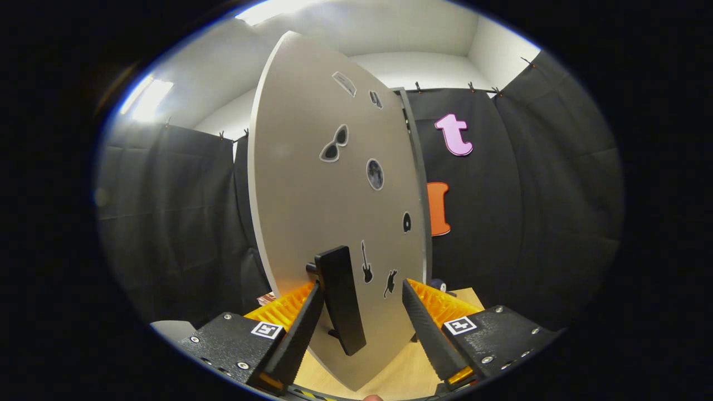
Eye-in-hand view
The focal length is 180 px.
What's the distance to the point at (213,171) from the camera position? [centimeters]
Maybe 93.3 cm.
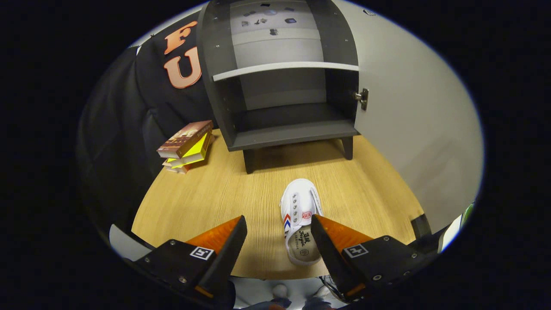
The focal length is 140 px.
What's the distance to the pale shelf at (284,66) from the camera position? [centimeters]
Maybe 22.4 cm.
